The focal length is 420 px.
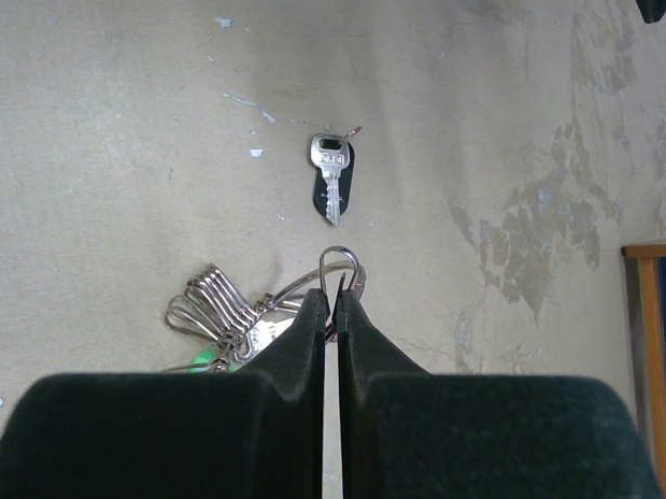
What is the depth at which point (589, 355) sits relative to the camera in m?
0.356

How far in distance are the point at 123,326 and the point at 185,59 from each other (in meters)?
0.138

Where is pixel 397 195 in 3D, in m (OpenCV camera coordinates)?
(0.042, -0.035, 0.273)

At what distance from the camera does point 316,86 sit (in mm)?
250

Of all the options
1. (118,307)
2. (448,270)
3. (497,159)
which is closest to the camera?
(118,307)

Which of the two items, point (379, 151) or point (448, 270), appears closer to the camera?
point (379, 151)

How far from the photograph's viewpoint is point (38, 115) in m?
0.188

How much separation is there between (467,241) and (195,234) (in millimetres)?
185

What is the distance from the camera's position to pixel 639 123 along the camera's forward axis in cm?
40.7

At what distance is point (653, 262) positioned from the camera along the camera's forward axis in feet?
1.180

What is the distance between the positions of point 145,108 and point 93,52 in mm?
33

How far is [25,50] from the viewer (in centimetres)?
18.6

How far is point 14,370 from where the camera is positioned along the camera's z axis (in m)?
0.180

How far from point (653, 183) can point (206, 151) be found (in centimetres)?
43.1

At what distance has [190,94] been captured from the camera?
218 mm

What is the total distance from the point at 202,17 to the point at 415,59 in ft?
0.458

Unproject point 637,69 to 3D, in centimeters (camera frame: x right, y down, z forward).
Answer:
(29.9, -17.7, 40.9)

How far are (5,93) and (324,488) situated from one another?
256 mm

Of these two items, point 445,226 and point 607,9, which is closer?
point 445,226

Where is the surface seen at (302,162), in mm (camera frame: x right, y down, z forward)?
(-17, -50, 244)

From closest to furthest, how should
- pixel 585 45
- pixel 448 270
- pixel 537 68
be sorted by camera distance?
pixel 448 270 → pixel 537 68 → pixel 585 45

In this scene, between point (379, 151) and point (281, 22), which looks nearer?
point (281, 22)

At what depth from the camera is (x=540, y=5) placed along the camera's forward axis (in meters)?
0.346
